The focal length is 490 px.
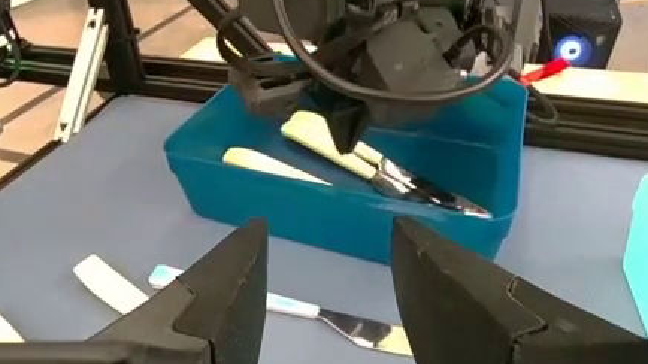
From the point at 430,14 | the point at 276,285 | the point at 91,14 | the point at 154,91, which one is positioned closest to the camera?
the point at 276,285

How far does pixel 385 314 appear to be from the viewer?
0.322 m

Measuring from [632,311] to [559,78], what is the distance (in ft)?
1.051

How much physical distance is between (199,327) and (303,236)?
30.6 cm

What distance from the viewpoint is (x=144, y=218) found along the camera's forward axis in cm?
40.5

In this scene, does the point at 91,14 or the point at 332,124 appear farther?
the point at 91,14

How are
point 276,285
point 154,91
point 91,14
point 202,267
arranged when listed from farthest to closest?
point 154,91 > point 91,14 > point 276,285 > point 202,267

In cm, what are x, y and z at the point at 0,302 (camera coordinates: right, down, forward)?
(-23.2, 8.7, 33.6)

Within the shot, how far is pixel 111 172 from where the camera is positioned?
0.462m

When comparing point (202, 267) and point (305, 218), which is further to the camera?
point (305, 218)

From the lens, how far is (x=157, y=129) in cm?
52.6

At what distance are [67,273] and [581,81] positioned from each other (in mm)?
553

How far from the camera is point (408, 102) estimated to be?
29.0 centimetres

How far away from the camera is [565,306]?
7.1cm

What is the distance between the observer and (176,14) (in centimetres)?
285.1

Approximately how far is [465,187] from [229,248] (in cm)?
36.0

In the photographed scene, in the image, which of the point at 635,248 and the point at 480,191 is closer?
the point at 635,248

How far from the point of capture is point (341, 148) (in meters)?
0.400

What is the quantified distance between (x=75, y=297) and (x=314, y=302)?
0.559 ft

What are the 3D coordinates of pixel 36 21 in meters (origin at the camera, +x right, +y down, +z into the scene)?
(-1.882, -1.049, 3.009)

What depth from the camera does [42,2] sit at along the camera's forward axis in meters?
3.360

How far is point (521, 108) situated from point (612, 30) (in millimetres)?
1433

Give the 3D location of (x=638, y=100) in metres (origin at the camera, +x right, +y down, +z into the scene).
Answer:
(0.325, -0.085, 0.516)
